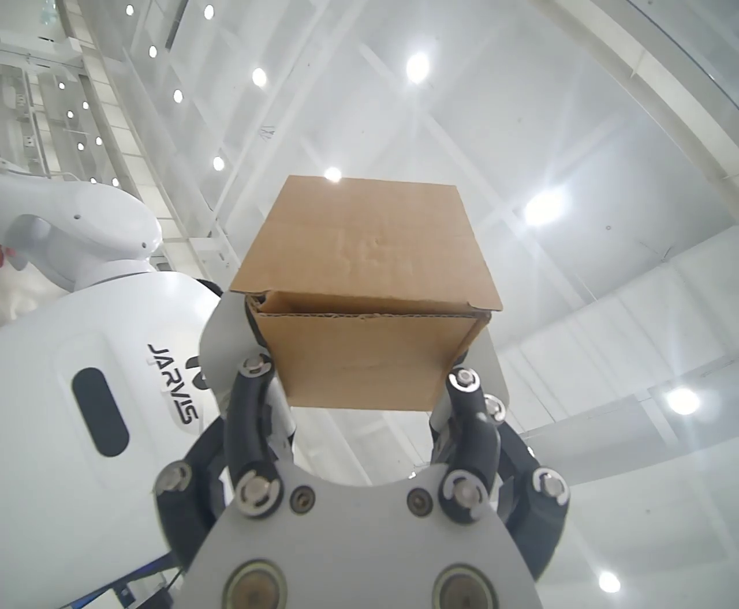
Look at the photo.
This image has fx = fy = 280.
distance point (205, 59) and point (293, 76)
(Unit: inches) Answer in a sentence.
The distance of point (205, 59) from point (293, 76) is about 72.5 in.
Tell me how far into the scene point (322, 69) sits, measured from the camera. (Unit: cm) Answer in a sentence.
Point (322, 69) appears at a camera distance of 298.0 cm.
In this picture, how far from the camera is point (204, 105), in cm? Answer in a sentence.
Point (204, 105) sits 407.2 cm from the camera.
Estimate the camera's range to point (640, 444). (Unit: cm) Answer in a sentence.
Seen from the camera, point (640, 444) lies at a depth of 215.3 cm.
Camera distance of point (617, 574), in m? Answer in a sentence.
The range from the camera to point (617, 574) is 2.373 m.
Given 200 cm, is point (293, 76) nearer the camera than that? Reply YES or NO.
NO
